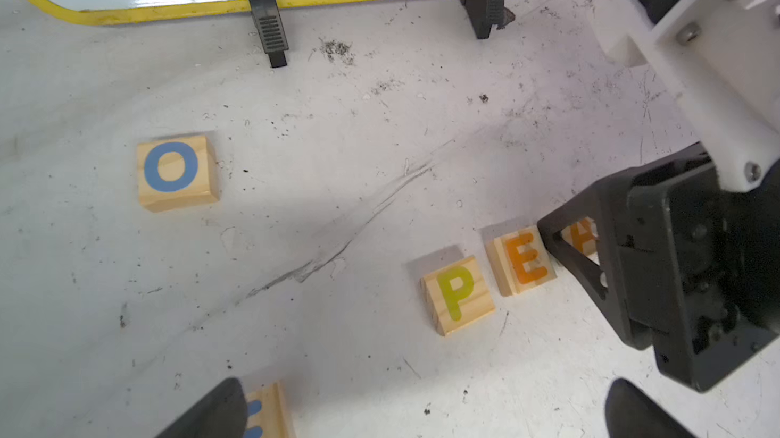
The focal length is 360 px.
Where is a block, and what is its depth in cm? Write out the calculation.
Position in the image: (174, 162)
Opposite edges: (171, 139), (181, 207)
Size in pixels = √((181 − 171)² + (207 − 139)²) = 69 px
True size ≈ 3.2 cm
Distance from the camera = focal length × true size ÷ size in pixels = 360 × 3.2 ÷ 69 = 16.7 cm
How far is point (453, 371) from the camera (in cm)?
18.6
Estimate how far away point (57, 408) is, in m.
0.148
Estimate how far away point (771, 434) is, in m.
0.214
